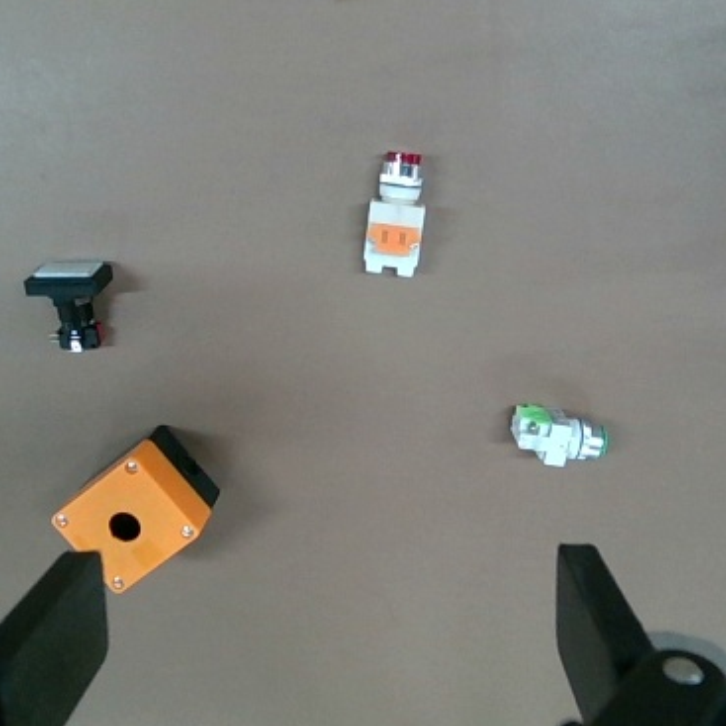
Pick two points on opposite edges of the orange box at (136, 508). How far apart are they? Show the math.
Physical span ≈ 7.4 cm
Endpoints: (105, 469), (173, 554)
Span in the image = sqrt((173 - 105)^2 + (554 - 469)^2) = 109 px
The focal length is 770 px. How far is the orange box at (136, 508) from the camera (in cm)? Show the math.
Distance from the camera = focal length * physical span / span in the image = 770 * 7.4 / 109 = 52.3 cm
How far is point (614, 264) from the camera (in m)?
0.539
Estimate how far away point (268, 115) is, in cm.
52.7
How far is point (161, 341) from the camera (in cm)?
55.9
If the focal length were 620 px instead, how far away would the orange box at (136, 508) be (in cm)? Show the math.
Distance from the camera = focal length * physical span / span in the image = 620 * 7.4 / 109 = 42.1 cm
